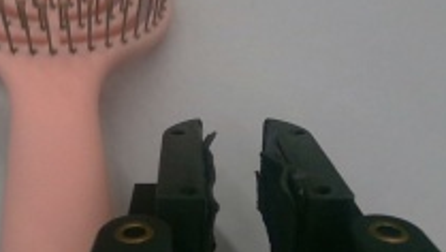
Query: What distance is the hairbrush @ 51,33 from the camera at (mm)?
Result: That's 126mm.
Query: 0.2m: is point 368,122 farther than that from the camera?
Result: No
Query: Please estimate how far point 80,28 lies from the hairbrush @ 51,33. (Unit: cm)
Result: Roughly 0.8cm in a straight line.
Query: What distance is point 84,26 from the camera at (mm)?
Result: That's 129mm.
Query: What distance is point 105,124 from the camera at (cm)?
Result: 13.6cm.
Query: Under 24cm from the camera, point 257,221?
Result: Yes
